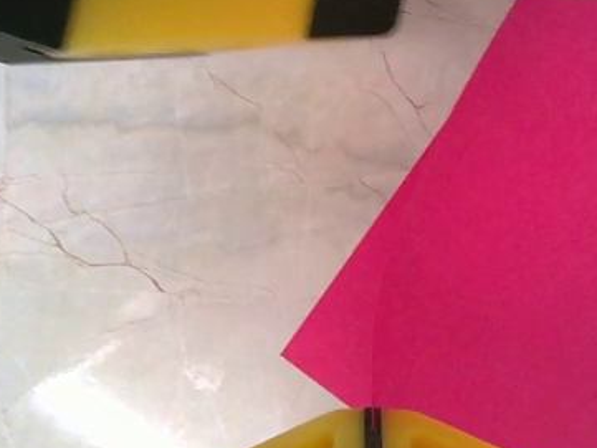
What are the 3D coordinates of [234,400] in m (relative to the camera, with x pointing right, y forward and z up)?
(-0.015, 0.157, -0.042)

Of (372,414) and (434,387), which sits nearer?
(372,414)

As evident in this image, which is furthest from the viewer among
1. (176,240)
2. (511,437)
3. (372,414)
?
(176,240)

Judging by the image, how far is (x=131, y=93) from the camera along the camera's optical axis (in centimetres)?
16.9

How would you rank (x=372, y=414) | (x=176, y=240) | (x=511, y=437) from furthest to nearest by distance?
(x=176, y=240) > (x=511, y=437) > (x=372, y=414)

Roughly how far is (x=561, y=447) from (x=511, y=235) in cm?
4.8

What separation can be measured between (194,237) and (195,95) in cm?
3.6

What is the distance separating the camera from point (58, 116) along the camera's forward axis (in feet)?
0.565

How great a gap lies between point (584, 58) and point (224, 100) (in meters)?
0.088

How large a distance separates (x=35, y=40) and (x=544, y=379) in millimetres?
120

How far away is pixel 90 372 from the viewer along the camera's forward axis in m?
0.165

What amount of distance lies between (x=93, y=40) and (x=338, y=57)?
0.080 metres

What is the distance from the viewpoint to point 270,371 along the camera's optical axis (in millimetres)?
156

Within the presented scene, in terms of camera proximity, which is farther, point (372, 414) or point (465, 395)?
point (465, 395)

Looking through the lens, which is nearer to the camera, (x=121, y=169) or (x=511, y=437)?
(x=511, y=437)

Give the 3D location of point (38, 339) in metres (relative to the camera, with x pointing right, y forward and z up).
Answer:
(-0.064, 0.168, -0.028)

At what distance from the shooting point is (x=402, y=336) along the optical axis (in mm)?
150

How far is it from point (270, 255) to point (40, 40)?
8.2 centimetres

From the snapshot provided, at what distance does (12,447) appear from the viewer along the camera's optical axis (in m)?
0.167

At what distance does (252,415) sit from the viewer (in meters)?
0.156

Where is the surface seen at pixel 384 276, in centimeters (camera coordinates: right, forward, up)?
(2.0, 15.2, -1.2)

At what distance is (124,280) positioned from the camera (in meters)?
0.165

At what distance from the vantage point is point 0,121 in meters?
0.175
